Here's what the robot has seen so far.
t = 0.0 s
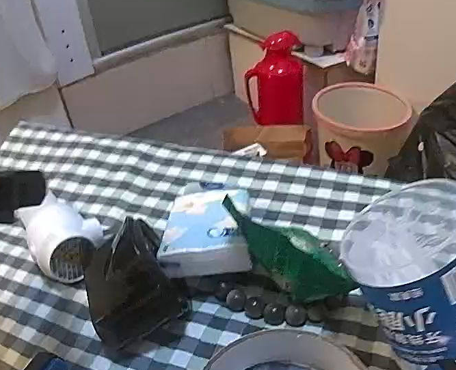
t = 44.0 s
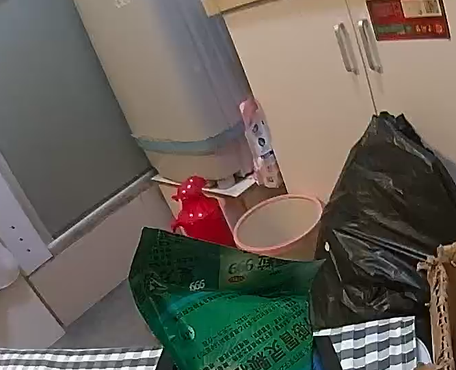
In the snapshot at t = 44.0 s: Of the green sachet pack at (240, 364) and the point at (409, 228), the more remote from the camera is the point at (409, 228).
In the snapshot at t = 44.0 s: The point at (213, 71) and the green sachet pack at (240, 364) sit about 1.03 m from each other.
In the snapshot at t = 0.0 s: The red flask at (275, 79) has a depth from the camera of 1.00 m.
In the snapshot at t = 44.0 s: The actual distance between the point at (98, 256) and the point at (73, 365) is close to 1.08 m.
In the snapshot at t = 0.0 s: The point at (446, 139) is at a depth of 0.70 m.
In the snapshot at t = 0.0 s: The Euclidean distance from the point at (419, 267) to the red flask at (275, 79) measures 0.91 m.
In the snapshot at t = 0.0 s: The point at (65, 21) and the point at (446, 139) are 1.03 m apart.
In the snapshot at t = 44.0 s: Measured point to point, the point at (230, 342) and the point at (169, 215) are 1.53 m apart.
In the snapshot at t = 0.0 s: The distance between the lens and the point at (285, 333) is 0.19 m.
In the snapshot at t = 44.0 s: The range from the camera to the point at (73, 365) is 0.42 m.
